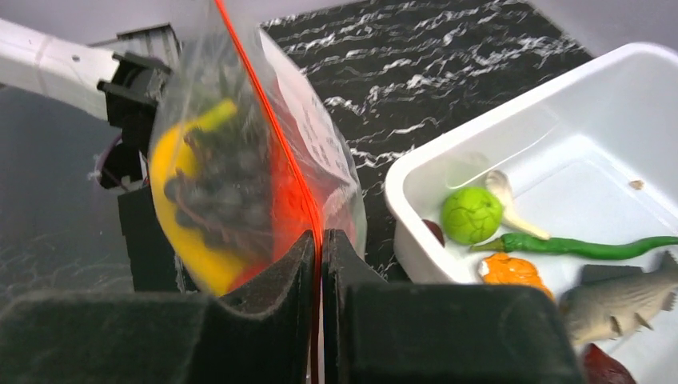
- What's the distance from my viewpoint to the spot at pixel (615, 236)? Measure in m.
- around 0.442 m
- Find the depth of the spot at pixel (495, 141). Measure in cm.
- around 38.7 cm
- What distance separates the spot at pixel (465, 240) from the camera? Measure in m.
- around 0.406 m
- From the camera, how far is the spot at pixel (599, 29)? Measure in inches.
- around 25.2 in
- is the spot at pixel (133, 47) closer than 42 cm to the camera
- no
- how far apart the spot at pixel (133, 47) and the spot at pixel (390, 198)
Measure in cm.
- around 59.9 cm
